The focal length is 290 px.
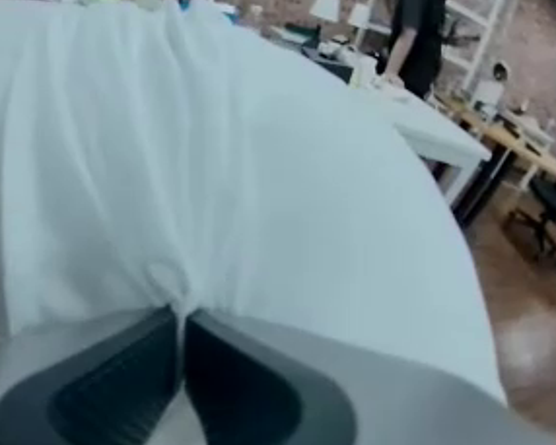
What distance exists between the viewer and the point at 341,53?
78.9cm

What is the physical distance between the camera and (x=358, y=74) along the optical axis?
1.042 m

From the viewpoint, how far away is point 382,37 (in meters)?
2.613

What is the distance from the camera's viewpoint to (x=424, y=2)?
125.3 cm

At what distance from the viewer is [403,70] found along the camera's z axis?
1.513m

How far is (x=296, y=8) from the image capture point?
2382 mm
